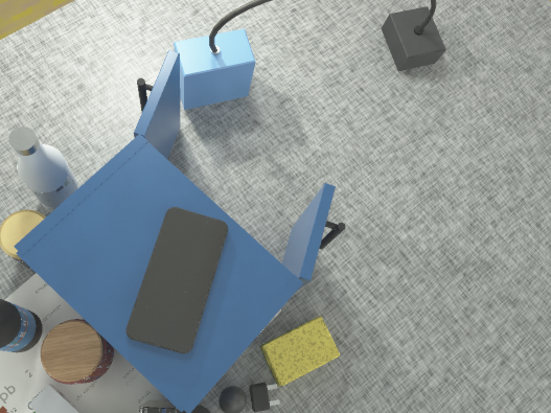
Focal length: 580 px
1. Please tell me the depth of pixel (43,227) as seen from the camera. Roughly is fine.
The camera is 25 inches from pixel (43,227).
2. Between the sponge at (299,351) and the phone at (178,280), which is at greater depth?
The sponge is more distant.
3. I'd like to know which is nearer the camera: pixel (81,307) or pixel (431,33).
Pixel (81,307).
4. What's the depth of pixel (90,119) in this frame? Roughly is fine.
Roughly 37 inches.
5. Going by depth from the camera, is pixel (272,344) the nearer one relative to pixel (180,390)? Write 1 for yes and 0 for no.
0
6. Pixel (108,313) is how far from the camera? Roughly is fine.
25 inches or so.
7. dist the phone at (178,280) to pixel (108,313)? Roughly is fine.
I get 3 inches.
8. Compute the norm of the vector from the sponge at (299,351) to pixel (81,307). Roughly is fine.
They're about 13 inches apart.
